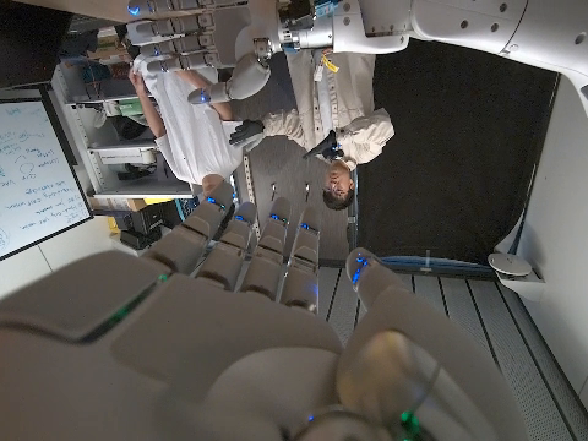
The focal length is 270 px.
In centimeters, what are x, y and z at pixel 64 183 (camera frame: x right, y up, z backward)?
(-144.4, 21.5, -180.4)

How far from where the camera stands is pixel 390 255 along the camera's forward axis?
2038 mm

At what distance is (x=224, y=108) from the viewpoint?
5.478ft

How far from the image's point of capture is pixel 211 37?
1.403ft

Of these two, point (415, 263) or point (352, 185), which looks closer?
point (352, 185)

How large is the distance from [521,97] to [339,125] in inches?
40.19

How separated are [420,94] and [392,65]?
23.1 centimetres

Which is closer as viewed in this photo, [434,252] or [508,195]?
[508,195]

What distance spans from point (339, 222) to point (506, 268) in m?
1.074

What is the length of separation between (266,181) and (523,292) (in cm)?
179.1

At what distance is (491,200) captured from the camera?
1684mm

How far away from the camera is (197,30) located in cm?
43.2

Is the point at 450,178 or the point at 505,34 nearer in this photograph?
the point at 505,34

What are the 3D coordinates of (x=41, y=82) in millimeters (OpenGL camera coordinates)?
(-522, 263, -600)

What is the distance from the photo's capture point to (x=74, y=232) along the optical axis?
6.608ft

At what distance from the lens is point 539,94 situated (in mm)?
1427

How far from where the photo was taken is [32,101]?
1.657 metres

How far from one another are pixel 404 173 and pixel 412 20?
1535 mm

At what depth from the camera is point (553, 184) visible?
140.5 cm

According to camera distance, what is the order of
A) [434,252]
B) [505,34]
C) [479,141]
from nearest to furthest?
[505,34], [479,141], [434,252]

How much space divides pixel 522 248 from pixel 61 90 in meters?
3.082

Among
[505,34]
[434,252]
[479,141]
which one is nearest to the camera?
[505,34]

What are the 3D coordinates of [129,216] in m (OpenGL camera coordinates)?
(-1.232, 0.026, -2.116)
